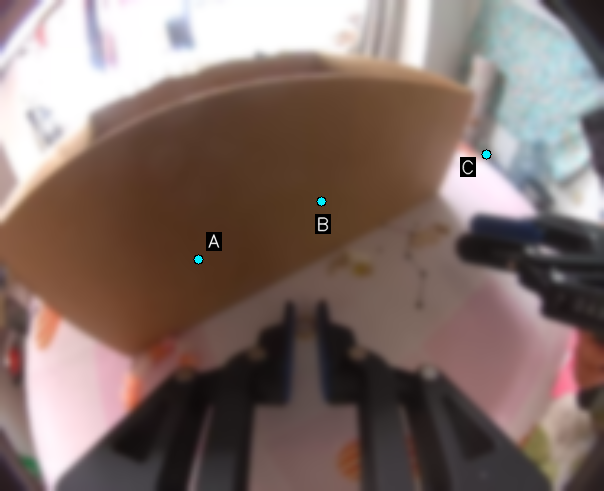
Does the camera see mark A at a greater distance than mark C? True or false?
False
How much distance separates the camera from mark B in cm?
10.6 cm
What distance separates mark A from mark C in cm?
184.4 cm
